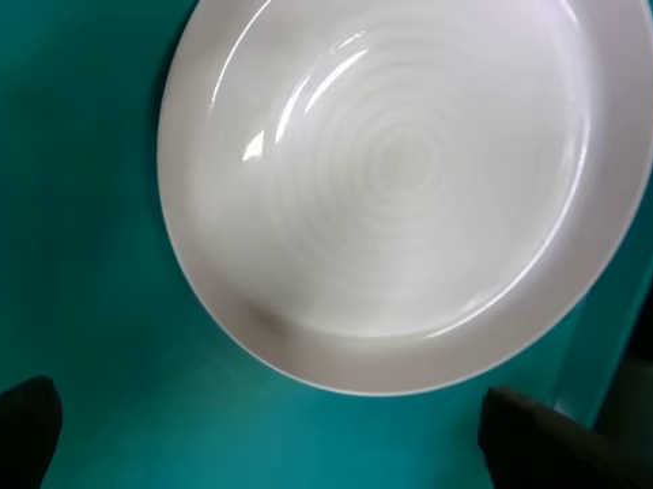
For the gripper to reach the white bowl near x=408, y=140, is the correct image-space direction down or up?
Up.
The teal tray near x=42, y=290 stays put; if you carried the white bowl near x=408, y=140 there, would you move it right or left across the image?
Left.
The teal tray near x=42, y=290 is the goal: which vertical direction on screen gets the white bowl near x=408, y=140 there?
Down.
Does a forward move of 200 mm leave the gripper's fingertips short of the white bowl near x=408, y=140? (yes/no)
No.
